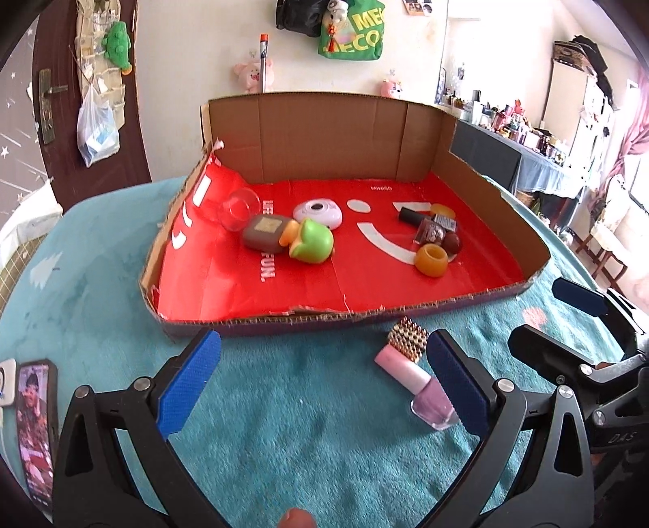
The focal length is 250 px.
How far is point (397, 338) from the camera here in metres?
0.168

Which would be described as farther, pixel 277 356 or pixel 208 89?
pixel 208 89

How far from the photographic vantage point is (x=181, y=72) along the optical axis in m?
0.856

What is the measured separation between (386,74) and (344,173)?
3.991 ft

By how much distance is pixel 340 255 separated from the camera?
0.818 feet

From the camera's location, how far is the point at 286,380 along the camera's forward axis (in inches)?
6.22

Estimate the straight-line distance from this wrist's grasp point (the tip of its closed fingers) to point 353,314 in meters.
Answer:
0.032

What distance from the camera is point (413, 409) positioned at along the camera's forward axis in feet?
0.463

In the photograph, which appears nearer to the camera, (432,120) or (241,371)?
(241,371)

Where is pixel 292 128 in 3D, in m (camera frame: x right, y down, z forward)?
(-0.041, -0.180, 0.313)

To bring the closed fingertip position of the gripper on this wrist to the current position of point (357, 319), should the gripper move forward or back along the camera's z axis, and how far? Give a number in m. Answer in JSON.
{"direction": "forward", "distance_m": 0.027}

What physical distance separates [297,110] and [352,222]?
0.171 m

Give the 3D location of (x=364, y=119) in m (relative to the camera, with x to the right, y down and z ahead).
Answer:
(0.061, -0.200, 0.316)

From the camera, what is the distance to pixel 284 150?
13.07 inches

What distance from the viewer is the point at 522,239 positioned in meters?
0.215

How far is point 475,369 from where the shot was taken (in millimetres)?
71

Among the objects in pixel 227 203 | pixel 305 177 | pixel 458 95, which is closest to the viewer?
pixel 227 203

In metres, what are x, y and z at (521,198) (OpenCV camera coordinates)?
(1.582, -0.485, 1.474)

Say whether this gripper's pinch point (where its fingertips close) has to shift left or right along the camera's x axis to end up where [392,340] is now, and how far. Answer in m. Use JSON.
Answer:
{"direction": "right", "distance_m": 0.051}

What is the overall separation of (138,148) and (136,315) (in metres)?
1.338

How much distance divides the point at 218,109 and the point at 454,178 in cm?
35.4

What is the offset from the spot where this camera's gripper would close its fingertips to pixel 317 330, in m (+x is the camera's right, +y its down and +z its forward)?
(-0.003, 0.019, 0.051)

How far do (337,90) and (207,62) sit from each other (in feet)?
2.346

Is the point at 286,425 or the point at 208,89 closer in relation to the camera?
the point at 286,425

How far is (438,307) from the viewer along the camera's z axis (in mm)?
172

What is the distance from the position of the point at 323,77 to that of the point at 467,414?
1426mm

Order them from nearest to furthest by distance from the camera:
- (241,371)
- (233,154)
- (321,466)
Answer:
(321,466), (241,371), (233,154)
